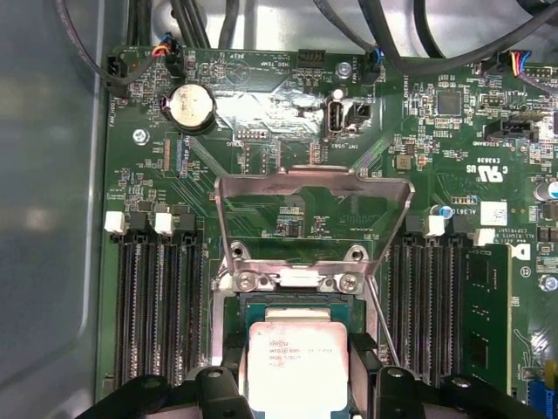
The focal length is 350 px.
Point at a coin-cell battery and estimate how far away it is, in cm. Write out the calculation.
Location: (190, 106)
Edges: (168, 120), (214, 97)
Size in the image = √((214 - 168)² + (120 - 97)²) = 51 px
Physical size ≈ 2.4 cm
Distance = focal length × physical size / size in the image = 350 × 2.4 / 51 = 16.5 cm
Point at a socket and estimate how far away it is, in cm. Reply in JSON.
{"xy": [295, 298], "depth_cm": 15.7}
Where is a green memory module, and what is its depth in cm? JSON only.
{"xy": [484, 315], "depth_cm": 14.3}
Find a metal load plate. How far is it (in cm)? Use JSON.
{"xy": [262, 181], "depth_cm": 16.2}
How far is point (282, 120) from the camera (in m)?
0.165
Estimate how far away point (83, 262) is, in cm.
15.0
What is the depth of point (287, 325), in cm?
14.7
